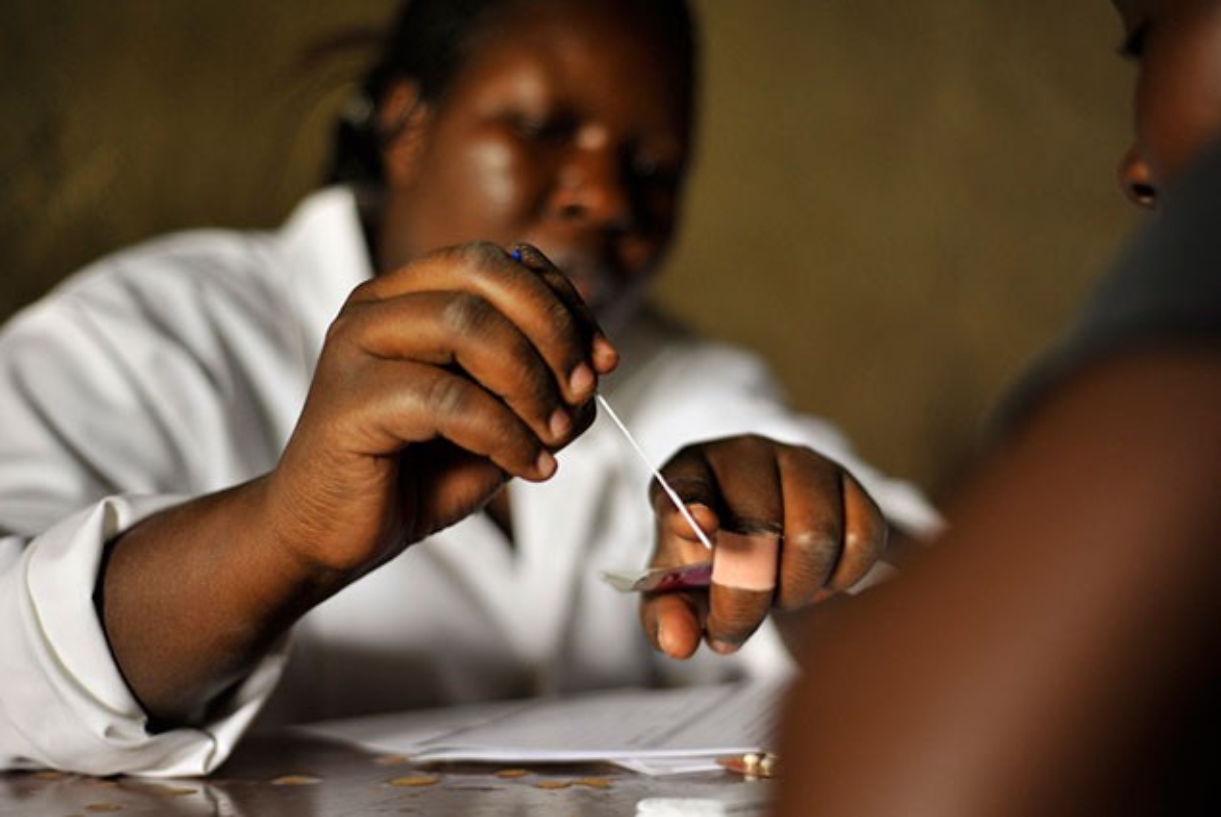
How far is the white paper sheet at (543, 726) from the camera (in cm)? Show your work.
Endpoints: (307, 735), (780, 699)
Actual size ≈ 25.1 cm
Apparent size = √((780 − 307)² + (735 − 699)²) = 474 px
Focal length ≈ 1490 px
Distance from the camera = focal length × actual size ÷ apparent size = 1490 × 25.1 ÷ 474 = 78.9 cm
